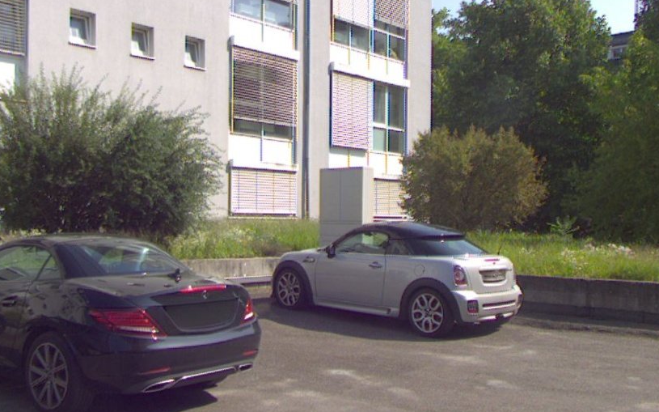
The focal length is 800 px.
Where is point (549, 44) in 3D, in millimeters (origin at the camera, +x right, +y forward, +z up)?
(9332, 35446, 6627)

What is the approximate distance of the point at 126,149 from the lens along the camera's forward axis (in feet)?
40.3

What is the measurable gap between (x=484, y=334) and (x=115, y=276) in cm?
569

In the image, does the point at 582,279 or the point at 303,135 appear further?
the point at 303,135

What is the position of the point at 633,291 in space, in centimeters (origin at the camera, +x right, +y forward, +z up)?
(402, 1112, -110)

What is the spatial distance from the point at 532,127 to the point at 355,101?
13128 millimetres

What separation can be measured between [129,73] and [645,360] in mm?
13220

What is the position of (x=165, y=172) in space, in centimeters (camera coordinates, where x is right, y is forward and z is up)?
(-262, 1260, 50)

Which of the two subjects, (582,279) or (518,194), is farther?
(518,194)

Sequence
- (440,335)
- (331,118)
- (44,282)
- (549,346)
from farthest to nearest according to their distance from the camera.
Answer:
(331,118)
(440,335)
(549,346)
(44,282)

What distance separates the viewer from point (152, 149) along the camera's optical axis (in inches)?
481

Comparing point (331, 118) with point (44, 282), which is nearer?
point (44, 282)

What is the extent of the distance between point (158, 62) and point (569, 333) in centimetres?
1208

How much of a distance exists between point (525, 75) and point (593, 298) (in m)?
30.2

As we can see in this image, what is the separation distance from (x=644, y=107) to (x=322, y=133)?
867 cm

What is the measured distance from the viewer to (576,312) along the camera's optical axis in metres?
11.5

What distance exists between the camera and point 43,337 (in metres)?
5.77

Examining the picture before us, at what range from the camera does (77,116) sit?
11.9 meters

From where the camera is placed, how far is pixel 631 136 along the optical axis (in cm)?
1932

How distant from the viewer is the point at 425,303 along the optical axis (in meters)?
10.3

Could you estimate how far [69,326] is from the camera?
555 centimetres

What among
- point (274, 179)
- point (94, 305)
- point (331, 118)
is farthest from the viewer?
point (331, 118)

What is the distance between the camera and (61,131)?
12.0 metres
